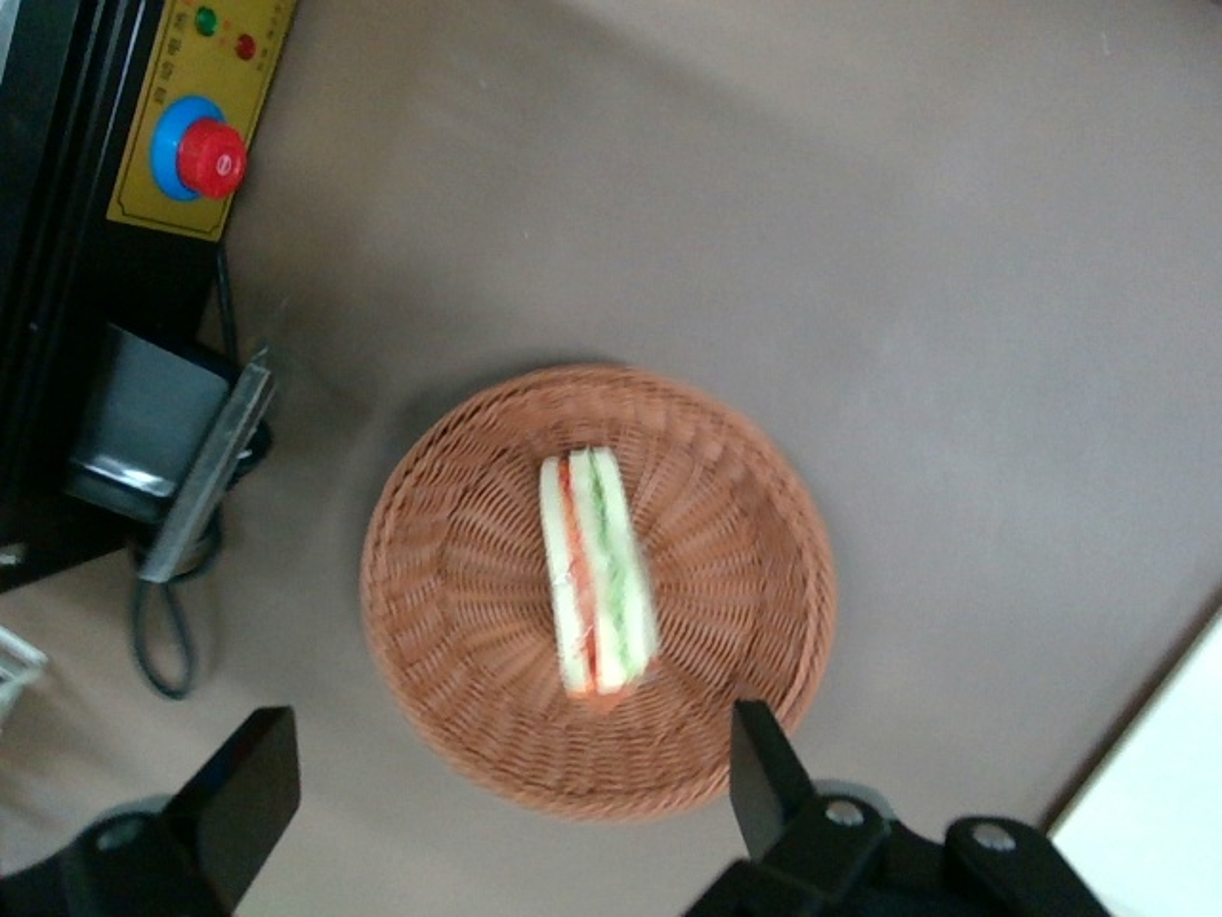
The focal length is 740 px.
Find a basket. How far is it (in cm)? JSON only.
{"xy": [457, 652], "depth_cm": 51.1}
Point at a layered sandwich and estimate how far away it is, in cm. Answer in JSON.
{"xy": [594, 572], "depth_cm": 41.7}
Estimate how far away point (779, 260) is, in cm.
46.4
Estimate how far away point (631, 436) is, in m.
0.474
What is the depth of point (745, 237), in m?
0.463
